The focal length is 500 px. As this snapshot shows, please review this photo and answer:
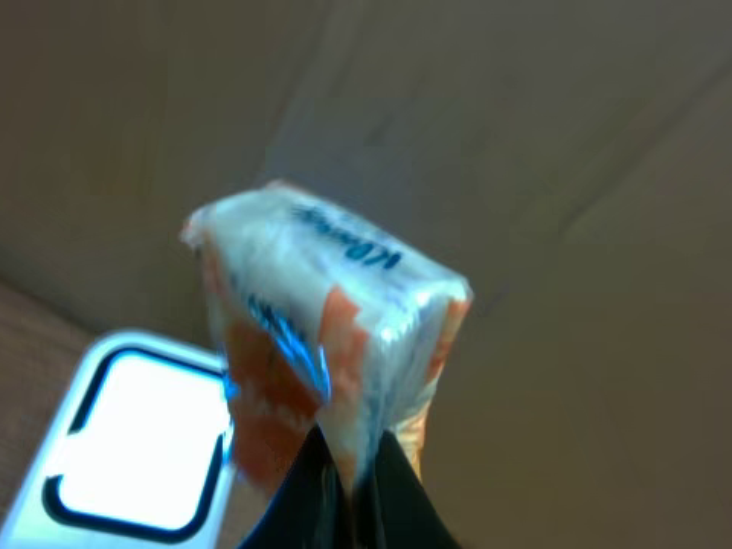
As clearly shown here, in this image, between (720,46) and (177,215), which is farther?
(177,215)

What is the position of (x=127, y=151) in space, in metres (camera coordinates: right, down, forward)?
(-0.133, -0.069, 0.272)

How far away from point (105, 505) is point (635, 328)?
0.263 metres

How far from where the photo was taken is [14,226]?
0.323 meters

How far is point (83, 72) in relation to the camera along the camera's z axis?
0.256 meters

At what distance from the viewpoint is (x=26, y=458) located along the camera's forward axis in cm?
27.6

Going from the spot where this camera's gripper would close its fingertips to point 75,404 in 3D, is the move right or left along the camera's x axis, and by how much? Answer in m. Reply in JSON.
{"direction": "left", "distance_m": 0.136}

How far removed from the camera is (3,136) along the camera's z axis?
29.0cm

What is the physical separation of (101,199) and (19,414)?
0.450 feet

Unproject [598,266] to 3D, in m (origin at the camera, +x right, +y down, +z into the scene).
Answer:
(0.110, -0.004, 0.234)

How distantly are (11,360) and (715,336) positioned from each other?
400 mm

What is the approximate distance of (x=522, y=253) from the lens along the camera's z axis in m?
0.241

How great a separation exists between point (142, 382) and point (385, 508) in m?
0.218

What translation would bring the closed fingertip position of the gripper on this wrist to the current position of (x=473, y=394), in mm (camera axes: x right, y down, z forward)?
(66, 37, 200)

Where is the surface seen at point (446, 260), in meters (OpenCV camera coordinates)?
(0.041, -0.007, 0.254)

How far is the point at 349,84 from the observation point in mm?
221

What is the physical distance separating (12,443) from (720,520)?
0.418 m

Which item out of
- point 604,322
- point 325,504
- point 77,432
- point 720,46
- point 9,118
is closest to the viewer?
point 325,504

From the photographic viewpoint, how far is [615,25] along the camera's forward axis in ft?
0.606

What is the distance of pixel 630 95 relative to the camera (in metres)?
0.195

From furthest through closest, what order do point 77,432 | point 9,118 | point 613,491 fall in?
1. point 613,491
2. point 9,118
3. point 77,432

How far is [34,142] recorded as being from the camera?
286mm

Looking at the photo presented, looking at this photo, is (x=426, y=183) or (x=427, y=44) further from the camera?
(x=426, y=183)

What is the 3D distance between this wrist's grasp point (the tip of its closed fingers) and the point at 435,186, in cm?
16.3

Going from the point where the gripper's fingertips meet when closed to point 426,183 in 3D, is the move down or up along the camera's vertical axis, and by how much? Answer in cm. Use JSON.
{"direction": "up", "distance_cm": 7.8}

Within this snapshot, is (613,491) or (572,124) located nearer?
(572,124)

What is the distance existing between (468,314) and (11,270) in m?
0.317
